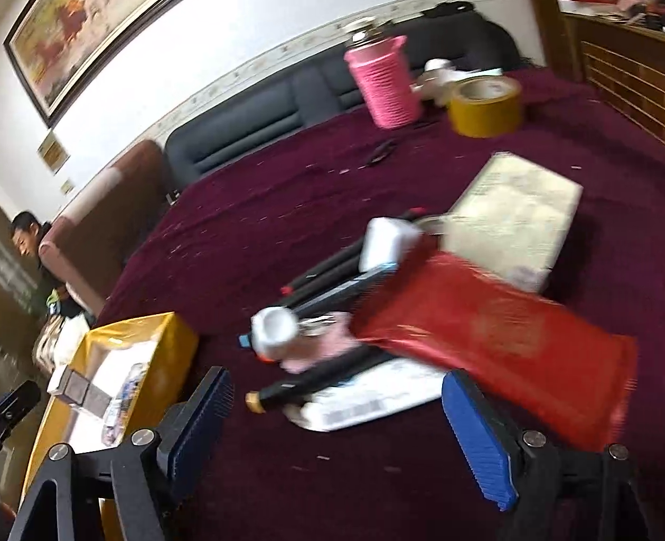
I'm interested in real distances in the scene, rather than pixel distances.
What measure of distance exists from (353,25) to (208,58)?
1488 millimetres

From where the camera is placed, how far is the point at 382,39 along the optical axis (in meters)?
0.380

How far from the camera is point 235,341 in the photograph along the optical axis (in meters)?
0.285

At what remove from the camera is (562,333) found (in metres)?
0.141

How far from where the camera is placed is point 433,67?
0.468 m

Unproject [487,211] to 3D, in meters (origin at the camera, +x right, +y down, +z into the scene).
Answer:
(0.099, -0.038, 0.189)

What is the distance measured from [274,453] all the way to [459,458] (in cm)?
12.0

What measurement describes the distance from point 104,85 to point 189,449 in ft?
7.590

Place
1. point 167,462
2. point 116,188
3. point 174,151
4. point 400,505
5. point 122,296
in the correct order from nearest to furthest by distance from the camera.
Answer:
point 167,462, point 400,505, point 122,296, point 116,188, point 174,151

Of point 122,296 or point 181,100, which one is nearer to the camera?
point 122,296

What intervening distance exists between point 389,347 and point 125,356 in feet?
1.110

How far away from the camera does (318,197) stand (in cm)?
41.3

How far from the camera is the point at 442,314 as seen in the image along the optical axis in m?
0.174

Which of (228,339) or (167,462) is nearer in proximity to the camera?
(167,462)

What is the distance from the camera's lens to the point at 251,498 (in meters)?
0.170

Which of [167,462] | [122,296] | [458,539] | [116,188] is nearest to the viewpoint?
[167,462]

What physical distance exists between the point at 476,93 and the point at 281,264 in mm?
355

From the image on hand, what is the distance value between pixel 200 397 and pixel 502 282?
171 millimetres

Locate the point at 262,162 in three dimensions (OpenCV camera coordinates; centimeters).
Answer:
(-14.6, -22.6, 63.5)

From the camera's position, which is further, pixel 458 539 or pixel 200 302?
pixel 200 302

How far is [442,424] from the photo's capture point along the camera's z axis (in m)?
0.162

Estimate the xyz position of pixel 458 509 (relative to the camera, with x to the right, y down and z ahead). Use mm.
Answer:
(65, 123, 123)

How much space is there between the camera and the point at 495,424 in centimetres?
7.5
